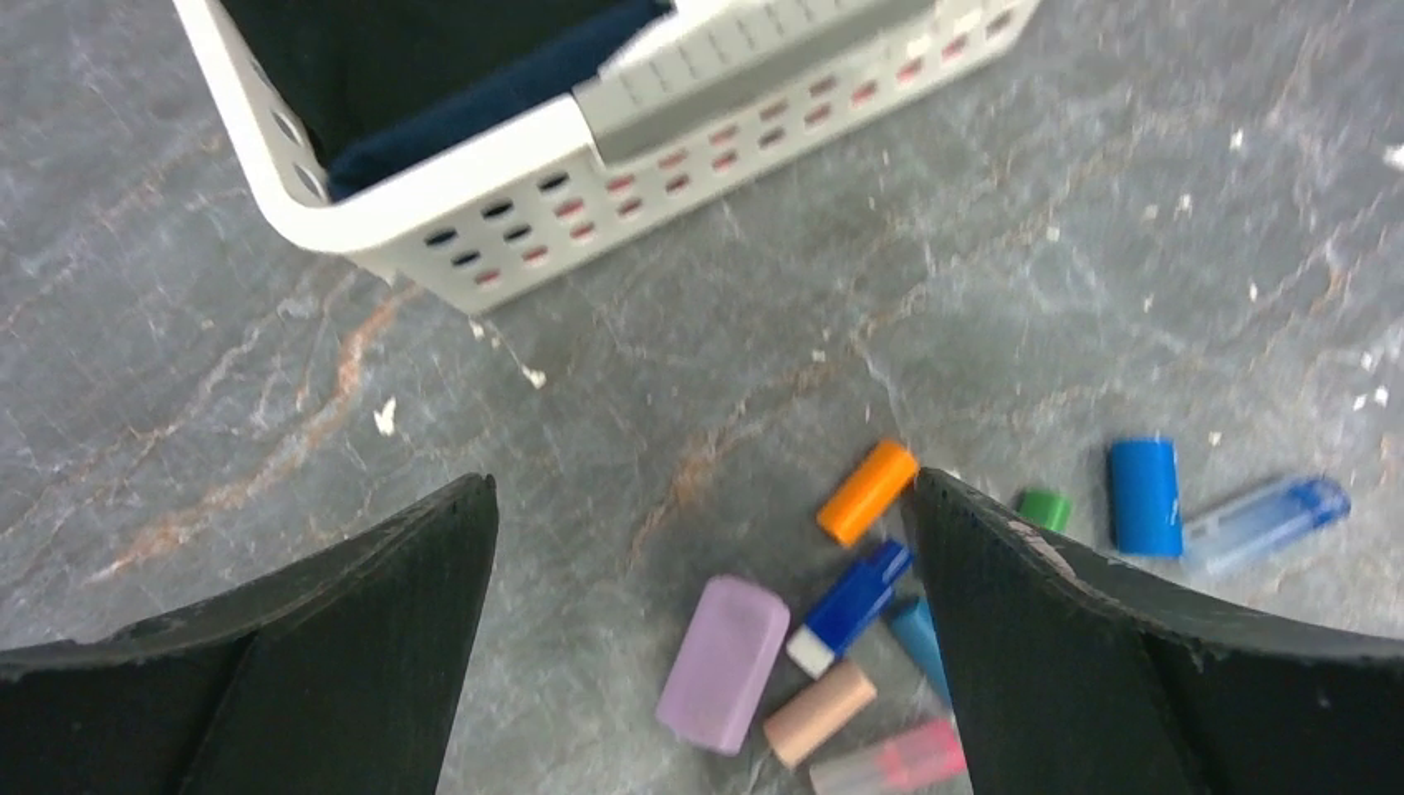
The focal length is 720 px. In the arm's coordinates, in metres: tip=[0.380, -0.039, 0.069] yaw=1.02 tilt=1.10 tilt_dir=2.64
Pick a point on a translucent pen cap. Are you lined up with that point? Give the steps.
Translucent pen cap: pixel (914, 761)
Where the gripper would land if lowered vertically: (727, 508)
Gap right in the image ≈ 0.048 m
Gap up in the image ≈ -0.065 m
Image right, in the arm's axes = (cos(yaw), sin(yaw)) = (cos(1.02), sin(1.02)) = (0.523, 0.852)
Image up, in the arm's axes = (-sin(yaw), cos(yaw)) = (-0.852, 0.523)
Move = gap right · image right + gap up · image up = 0.048 · (0.523, 0.852) + (-0.065) · (-0.852, 0.523) = (0.080, 0.007) m
Target = tip + move = (0.380, -0.039) + (0.080, 0.007) = (0.460, -0.032) m
Distance to move = √(0.080² + 0.007²) = 0.080 m
Lined up (within 0.02 m)? 0.080 ≥ 0.02, so no
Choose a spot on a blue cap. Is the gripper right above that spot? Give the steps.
Blue cap: pixel (1148, 525)
Where the gripper would land if lowered vertically: (727, 508)
Gap right in the image ≈ 0.111 m
Gap up in the image ≈ -0.007 m
Image right, in the arm's axes = (cos(yaw), sin(yaw)) = (cos(1.02), sin(1.02)) = (0.523, 0.852)
Image up, in the arm's axes = (-sin(yaw), cos(yaw)) = (-0.852, 0.523)
Move = gap right · image right + gap up · image up = 0.111 · (0.523, 0.852) + (-0.007) · (-0.852, 0.523) = (0.064, 0.091) m
Target = tip + move = (0.380, -0.039) + (0.064, 0.091) = (0.444, 0.052) m
Distance to move = √(0.064² + 0.091²) = 0.111 m
Lined up (within 0.02 m)? 0.111 ≥ 0.02, so no
